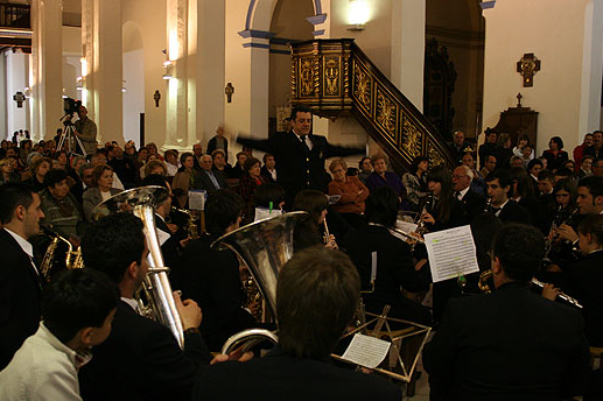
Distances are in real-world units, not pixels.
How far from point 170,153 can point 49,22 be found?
29.7ft

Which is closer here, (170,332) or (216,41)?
(170,332)

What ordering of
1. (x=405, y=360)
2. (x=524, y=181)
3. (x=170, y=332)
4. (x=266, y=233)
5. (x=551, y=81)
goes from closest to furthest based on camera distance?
(x=170, y=332) → (x=266, y=233) → (x=405, y=360) → (x=524, y=181) → (x=551, y=81)

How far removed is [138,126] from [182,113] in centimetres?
1210

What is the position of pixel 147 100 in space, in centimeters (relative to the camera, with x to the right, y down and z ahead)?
(-483, -313, 1974)

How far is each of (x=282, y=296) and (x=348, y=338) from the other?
6.51 feet

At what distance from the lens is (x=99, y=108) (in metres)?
12.5

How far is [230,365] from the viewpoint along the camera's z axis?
4.76 feet

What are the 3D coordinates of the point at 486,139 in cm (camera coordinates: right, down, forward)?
(328, -109, 1142)

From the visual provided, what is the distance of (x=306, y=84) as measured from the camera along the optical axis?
8.62 metres

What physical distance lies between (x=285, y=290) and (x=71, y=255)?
2.62 metres

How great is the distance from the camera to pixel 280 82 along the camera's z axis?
17.9m

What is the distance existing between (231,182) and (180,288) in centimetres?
467

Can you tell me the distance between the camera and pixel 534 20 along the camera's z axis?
39.9 feet

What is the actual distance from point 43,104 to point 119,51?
16.1 feet

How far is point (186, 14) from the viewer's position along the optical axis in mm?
10350

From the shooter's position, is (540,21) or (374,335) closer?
(374,335)

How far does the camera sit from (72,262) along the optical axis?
12.1ft

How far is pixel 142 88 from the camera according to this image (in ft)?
70.8

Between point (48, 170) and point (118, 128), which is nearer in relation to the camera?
point (48, 170)

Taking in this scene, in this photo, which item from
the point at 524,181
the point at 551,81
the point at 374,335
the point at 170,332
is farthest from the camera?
the point at 551,81

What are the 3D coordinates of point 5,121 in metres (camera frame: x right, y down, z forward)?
(-10.49, -2.79, 22.10)

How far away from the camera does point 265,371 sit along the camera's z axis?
4.57 feet
